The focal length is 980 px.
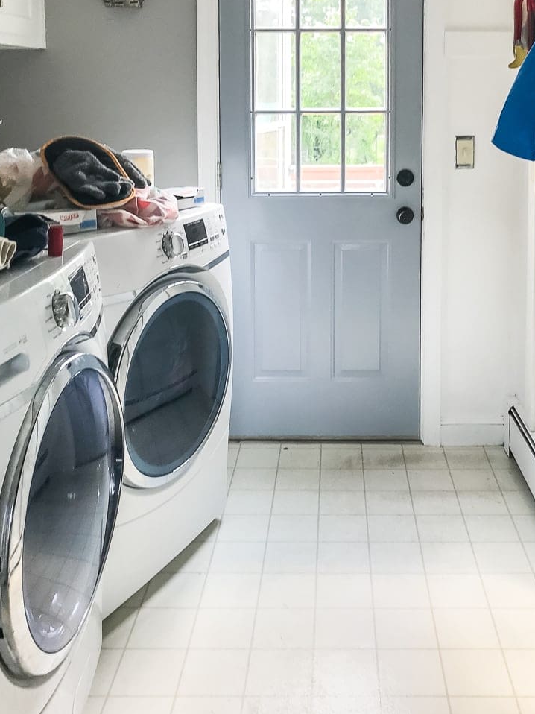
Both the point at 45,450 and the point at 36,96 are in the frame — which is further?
the point at 36,96

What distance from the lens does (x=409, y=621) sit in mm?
2363

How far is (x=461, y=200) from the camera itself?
3523mm

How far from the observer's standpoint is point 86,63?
3497mm

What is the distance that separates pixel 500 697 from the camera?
2026mm

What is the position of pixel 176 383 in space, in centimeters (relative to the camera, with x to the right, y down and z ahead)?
(-23, 7, 251)

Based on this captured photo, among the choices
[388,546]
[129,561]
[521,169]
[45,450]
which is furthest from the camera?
[521,169]

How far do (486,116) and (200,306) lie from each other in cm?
149

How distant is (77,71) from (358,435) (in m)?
1.67

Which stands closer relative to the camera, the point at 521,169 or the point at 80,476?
the point at 80,476

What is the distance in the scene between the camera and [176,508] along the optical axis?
2575 millimetres

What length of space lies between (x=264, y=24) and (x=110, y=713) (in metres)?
2.41

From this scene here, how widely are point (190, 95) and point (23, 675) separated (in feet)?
8.20

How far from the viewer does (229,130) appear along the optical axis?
11.6ft

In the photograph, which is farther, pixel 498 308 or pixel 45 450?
pixel 498 308

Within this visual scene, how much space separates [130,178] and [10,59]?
52.2 inches

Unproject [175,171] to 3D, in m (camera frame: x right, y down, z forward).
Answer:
(-0.33, -0.67, 3.56)

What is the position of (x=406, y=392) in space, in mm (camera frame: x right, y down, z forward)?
(521, 133, 3659)

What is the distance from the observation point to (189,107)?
11.5 ft

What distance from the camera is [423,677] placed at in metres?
2.11

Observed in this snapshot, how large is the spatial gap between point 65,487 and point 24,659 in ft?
1.15

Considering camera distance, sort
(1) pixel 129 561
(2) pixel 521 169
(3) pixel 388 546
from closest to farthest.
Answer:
(1) pixel 129 561
(3) pixel 388 546
(2) pixel 521 169

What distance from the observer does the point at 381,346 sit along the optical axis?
3.64 meters
